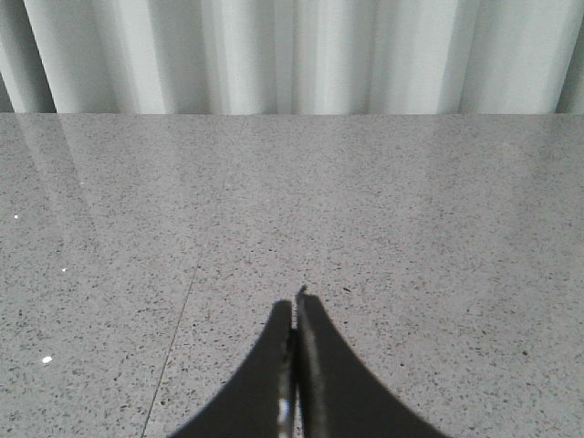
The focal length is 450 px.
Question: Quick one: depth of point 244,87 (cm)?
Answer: The depth is 64.0cm.

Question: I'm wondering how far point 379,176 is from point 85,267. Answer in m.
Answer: 0.309m or so.

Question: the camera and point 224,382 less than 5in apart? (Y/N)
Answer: N

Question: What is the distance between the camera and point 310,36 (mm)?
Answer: I'd say 605mm.

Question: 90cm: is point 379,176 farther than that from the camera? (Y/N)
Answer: N

